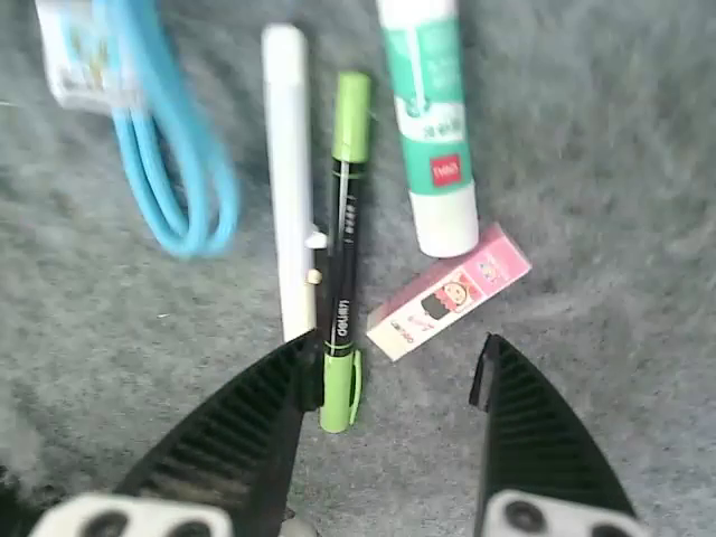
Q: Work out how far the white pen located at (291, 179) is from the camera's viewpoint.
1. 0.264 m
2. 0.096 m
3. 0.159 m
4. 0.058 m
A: 3.
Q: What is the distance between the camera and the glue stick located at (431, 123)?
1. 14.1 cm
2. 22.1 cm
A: 1.
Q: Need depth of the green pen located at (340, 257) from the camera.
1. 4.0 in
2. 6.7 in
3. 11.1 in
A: 2.
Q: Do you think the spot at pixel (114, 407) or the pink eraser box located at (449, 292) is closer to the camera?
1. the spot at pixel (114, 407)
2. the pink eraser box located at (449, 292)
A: 2.
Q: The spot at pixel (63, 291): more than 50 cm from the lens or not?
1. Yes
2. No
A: 2.
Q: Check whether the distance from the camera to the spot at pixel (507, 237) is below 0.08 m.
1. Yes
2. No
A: 2.
